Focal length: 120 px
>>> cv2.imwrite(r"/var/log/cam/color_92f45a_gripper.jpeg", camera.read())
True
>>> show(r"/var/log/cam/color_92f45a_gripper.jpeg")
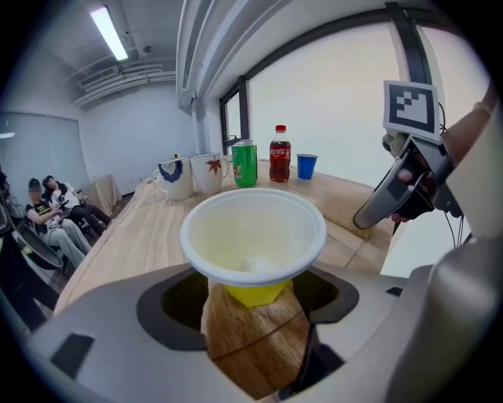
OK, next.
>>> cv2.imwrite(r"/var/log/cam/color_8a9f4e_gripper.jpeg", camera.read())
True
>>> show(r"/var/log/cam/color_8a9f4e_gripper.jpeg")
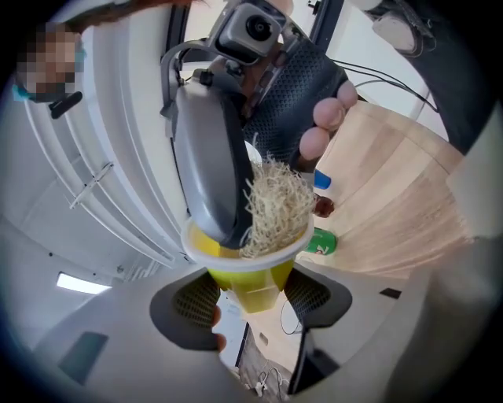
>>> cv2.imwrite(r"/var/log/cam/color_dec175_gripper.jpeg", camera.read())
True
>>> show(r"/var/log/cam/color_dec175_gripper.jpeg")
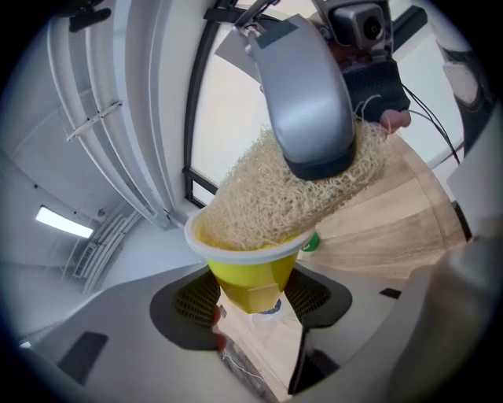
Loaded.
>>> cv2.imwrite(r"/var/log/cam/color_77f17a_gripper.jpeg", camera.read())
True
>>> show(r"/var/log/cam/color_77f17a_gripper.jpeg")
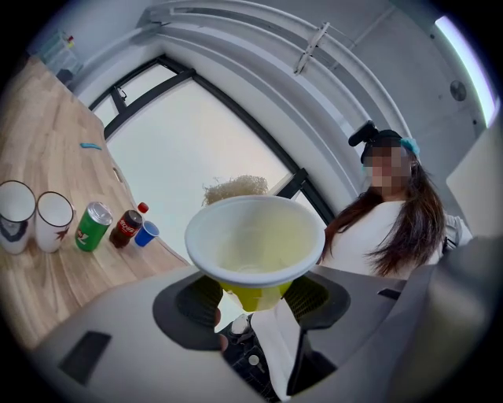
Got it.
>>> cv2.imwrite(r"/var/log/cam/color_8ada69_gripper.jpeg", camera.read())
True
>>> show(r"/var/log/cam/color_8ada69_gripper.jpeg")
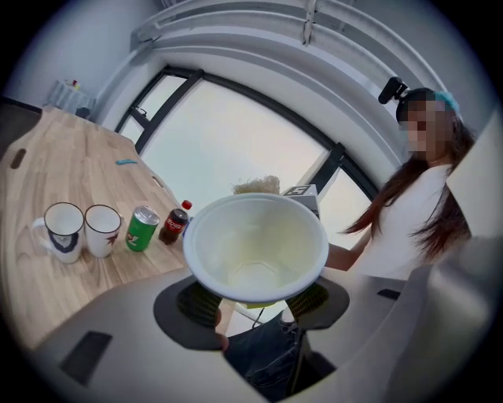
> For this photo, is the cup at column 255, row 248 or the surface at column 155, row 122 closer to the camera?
The cup at column 255, row 248.
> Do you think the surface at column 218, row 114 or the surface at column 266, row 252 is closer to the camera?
The surface at column 266, row 252.
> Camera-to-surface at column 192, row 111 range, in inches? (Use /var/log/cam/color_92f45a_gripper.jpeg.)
87.0 inches.
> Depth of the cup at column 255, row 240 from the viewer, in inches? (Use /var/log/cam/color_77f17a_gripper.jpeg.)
3.3 inches.
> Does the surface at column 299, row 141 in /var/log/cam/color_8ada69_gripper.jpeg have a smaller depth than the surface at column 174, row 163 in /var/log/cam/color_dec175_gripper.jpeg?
Yes.
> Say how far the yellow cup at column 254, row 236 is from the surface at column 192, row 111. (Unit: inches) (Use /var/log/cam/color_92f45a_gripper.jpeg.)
130.9 inches.
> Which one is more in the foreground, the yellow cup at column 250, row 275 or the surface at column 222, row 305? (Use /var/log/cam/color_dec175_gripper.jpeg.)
The yellow cup at column 250, row 275.
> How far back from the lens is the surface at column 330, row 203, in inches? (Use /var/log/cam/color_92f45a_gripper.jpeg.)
8.7 inches.
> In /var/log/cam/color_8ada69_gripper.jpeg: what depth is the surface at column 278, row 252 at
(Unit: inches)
3.7 inches.
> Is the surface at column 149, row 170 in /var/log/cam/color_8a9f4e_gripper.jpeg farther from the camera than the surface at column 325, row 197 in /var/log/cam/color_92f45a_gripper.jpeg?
Yes.
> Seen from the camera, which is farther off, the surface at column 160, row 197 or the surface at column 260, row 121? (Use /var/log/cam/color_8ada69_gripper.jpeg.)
The surface at column 260, row 121.
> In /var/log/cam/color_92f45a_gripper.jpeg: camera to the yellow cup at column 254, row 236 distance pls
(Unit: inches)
3.6 inches.
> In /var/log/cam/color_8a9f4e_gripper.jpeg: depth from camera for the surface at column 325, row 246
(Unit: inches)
9.5 inches.
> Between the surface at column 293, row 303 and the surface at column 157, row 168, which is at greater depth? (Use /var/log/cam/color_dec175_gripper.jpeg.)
The surface at column 157, row 168.
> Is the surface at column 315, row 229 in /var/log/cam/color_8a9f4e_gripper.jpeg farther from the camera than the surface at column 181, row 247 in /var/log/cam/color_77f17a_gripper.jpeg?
No.
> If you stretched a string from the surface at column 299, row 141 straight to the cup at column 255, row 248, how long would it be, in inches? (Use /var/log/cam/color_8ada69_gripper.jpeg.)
41.1 inches.
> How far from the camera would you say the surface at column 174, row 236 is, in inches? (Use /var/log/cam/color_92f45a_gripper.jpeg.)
6.1 inches.
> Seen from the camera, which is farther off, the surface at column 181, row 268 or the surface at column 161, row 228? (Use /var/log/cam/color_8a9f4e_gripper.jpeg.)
The surface at column 181, row 268.
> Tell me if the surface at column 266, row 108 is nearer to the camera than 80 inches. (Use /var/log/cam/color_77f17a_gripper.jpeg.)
Yes.
